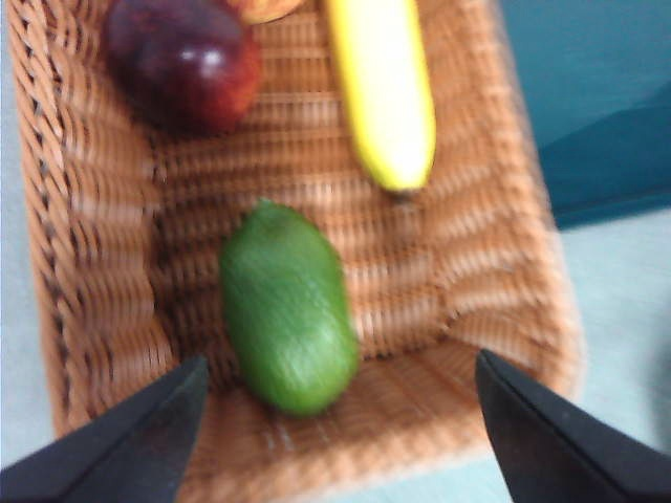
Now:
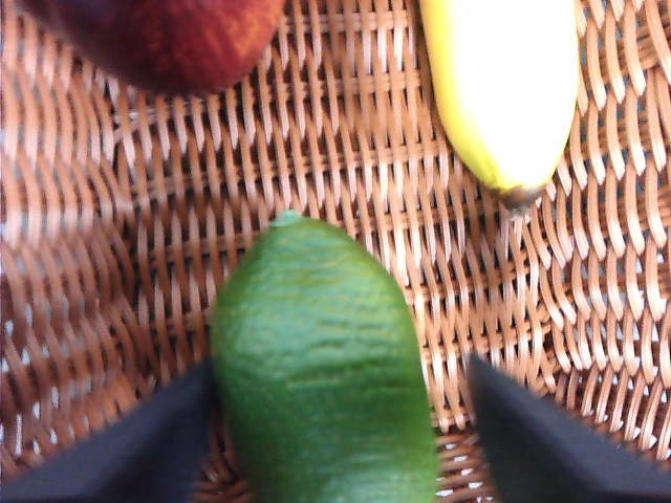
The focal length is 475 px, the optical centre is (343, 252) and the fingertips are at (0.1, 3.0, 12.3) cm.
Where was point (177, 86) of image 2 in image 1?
[199, 129]
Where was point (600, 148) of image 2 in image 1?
[455, 170]
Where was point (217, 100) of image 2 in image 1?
[218, 142]
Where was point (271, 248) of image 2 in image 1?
[257, 219]
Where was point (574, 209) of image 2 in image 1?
[445, 210]
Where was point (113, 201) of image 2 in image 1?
[153, 203]
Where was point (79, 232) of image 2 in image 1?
[133, 219]
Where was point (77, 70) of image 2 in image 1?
[134, 122]
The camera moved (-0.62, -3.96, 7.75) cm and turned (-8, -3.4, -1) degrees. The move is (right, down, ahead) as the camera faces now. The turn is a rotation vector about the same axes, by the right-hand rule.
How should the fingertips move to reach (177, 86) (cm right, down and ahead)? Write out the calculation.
In image 1: (199, 129)
Lens distortion: small
Without the rotation = (199, 129) rotated by (8, 3.4, 1) degrees = (226, 55)
Shift in x = 226 - 177 = 49 px
Pixels from centre = 226 - 343 = -117 px
Depth = (focal length * move right - pixels from centre * move ahead) / shift = (475 * (-0.62) - (-117) * 7.75) / 49 = (-294.5 - (-906.75)) / 49 = 612.25 / 49 = 12.5 cm
Right of the camera = (x - centre x) * depth / focal length = (177 - 343) * 12.5 / 475 = -4.4 cm
Down from the camera = (y - centre y) * depth / focal length = (86 - 252) * 12.5 / 475 = -4.4 cm
Offset = (right, down, depth) - fingertips = (-4.4, -4.4, 12.5) - (0.1, 3.0, 12.3) = (-4.5, -7.4, 0.2) cm
Between the fingers? no
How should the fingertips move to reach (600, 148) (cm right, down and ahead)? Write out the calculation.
In image 1: (455, 170)
Lens distortion: small
Without the rotation = (455, 170) rotated by (8, 3.4, 1) degrees = (492, 100)
Shift in x = 492 - 600 = -108 px
Pixels from centre = 492 - 343 = 149 px
Depth = (focal length * move right - pixels from centre * move ahead) / shift = (475 * (-0.62) - 149 * 7.75) / (-108) = (-294.5 - 1154.75) / (-108) = -1449.25 / (-108) = 13.4 cm
Right of the camera = (x - centre x) * depth / focal length = (600 - 343) * 13.4 / 475 = 7.3 cm
Down from the camera = (y - centre y) * depth / focal length = (148 - 252) * 13.4 / 475 = -2.9 cm
Offset = (right, down, depth) - fingertips = (7.3, -2.9, 13.4) - (0.1, 3.0, 12.3) = (7.2, -5.9, 1.1) cm
Between the fingers? no
